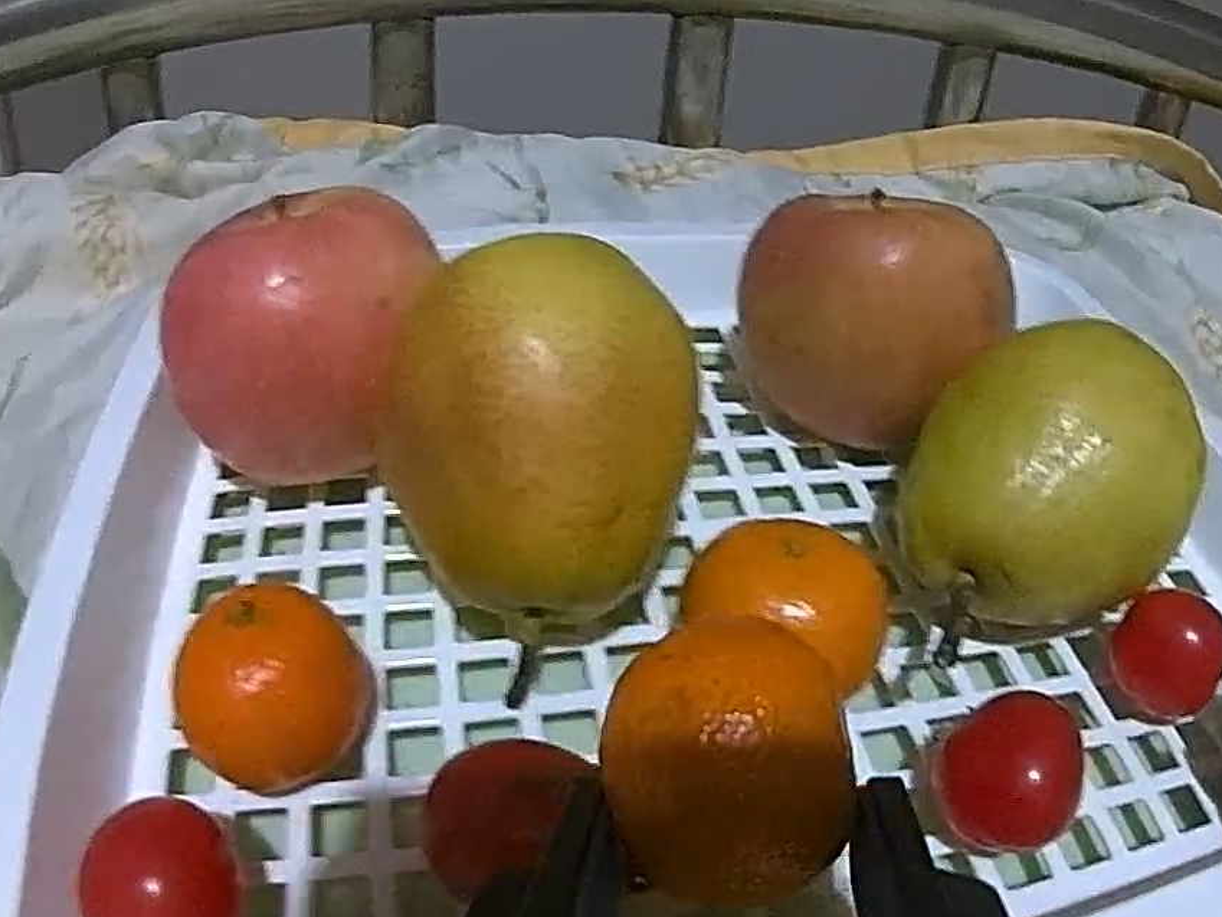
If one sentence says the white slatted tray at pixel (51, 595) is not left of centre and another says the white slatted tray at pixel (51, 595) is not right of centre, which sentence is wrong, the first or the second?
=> the first
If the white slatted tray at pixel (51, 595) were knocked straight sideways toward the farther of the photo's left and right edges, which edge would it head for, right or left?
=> right
